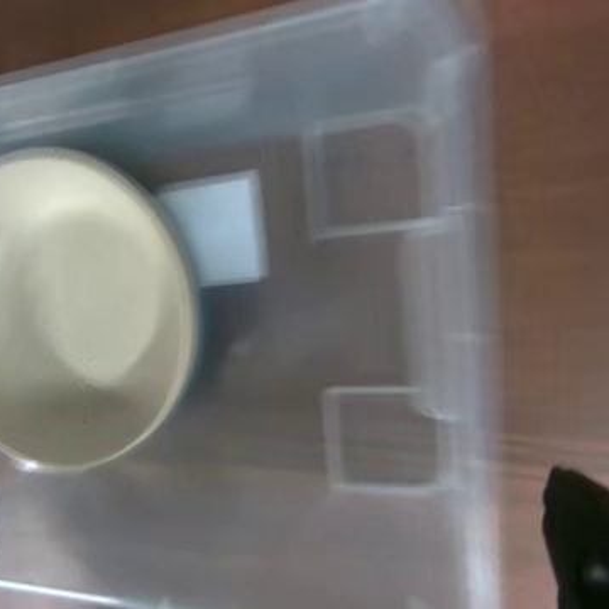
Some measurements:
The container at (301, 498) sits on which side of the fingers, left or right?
Right.

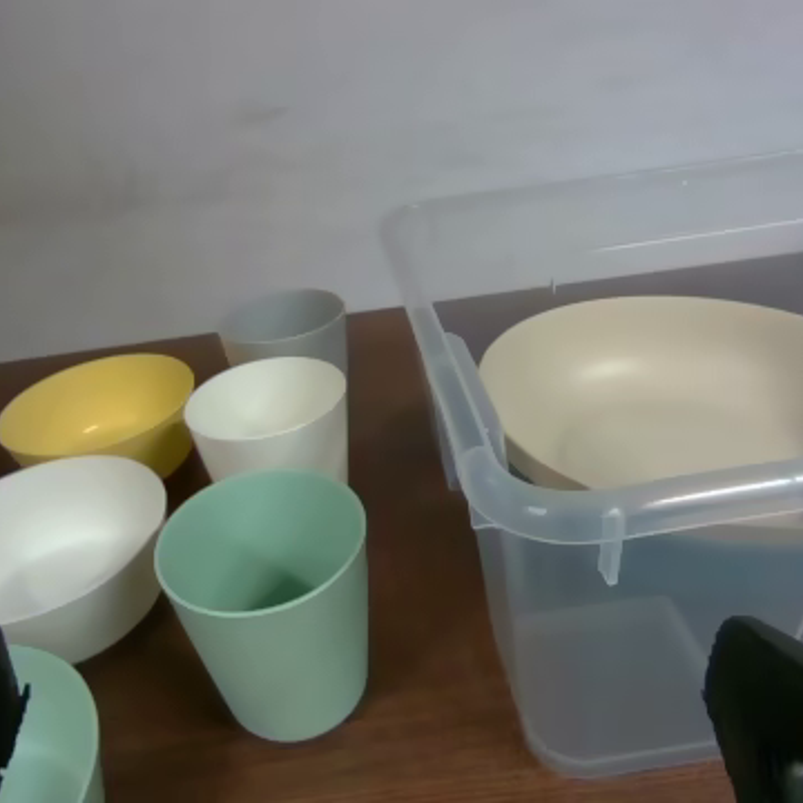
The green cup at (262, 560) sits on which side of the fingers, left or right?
Left.

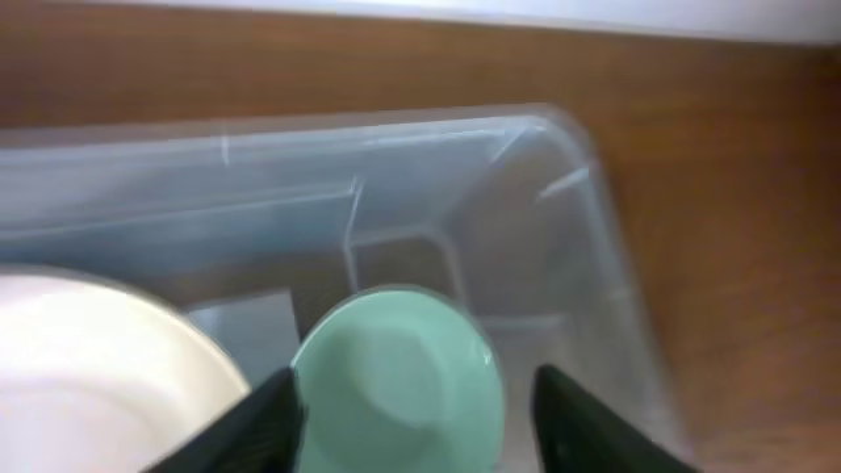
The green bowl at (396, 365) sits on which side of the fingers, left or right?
Left.

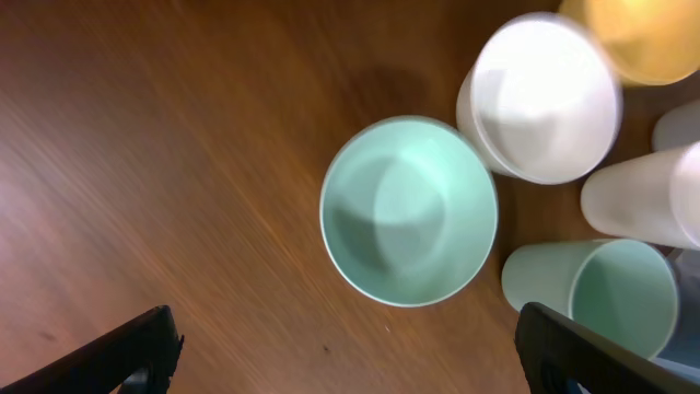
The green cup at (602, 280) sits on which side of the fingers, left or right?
Right.

